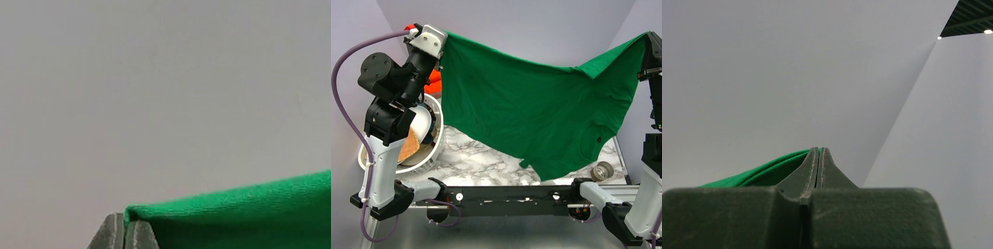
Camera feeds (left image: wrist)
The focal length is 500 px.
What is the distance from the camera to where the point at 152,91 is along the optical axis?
672 millimetres

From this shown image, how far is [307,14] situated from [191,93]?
0.19 metres

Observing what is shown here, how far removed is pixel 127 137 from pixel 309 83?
0.902 ft

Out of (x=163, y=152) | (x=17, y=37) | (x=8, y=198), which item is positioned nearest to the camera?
(x=17, y=37)

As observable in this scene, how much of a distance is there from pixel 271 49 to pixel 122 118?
22.5cm

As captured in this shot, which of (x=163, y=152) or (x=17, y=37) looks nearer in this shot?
(x=17, y=37)

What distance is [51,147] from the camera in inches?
25.95

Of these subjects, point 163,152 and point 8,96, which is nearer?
point 8,96

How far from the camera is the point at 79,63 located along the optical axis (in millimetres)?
633

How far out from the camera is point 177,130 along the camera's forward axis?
0.70 meters

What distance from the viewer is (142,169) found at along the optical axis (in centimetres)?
70.6

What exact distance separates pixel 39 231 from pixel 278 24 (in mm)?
436

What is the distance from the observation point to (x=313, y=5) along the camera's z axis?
27.32 inches

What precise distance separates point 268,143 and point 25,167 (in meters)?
0.35

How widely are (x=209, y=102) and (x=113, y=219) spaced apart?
0.57m

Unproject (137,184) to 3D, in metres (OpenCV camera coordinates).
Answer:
(-0.040, 0.087, 0.713)

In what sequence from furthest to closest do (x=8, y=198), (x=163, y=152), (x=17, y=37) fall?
(x=163, y=152) → (x=8, y=198) → (x=17, y=37)

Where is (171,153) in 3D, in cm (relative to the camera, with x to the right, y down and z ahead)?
(0.8, 4.3, 71.0)

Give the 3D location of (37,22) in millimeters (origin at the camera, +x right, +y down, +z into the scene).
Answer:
(-152, -120, 599)

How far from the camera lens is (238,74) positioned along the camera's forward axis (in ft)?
2.29

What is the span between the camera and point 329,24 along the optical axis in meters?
0.71

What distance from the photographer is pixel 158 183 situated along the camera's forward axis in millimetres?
720

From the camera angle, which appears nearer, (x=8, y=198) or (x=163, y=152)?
(x=8, y=198)
